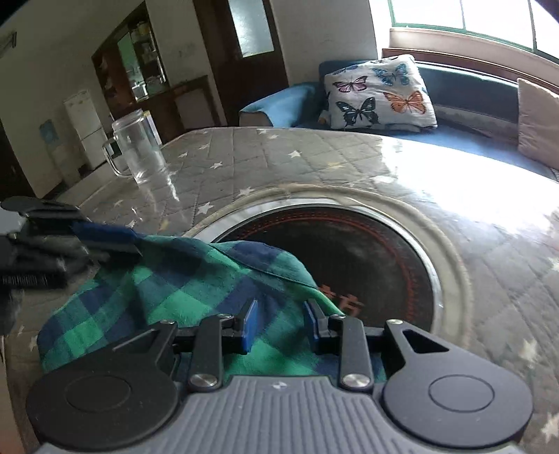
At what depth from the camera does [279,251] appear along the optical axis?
0.721ft

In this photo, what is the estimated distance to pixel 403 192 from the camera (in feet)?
0.916

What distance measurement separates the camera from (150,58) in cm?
253.4

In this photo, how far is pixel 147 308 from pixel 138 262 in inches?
2.54

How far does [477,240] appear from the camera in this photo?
0.664 ft

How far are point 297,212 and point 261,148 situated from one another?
21.8 cm

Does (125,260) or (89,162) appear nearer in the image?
(125,260)

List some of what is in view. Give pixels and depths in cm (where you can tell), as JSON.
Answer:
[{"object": "clear glass mug", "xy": [136, 150]}, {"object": "dark round hotplate", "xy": [363, 261], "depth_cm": 22.3}, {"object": "table", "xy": [280, 156], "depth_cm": 41.2}, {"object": "butterfly cushion", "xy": [377, 94], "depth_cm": 117.3}]

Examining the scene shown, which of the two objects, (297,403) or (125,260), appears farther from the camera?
(125,260)

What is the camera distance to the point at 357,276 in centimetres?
21.2

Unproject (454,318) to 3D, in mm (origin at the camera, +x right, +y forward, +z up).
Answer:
(133, 159, -58)

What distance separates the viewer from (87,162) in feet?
11.215

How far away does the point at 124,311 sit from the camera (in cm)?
19.8

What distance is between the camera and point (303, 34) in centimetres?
148.2

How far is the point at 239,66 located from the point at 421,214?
105.67 inches

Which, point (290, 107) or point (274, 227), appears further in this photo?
point (290, 107)

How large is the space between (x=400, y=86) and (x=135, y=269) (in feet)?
4.896

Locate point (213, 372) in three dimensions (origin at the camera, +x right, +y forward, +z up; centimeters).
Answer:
(-1.7, 6.0, -3.4)
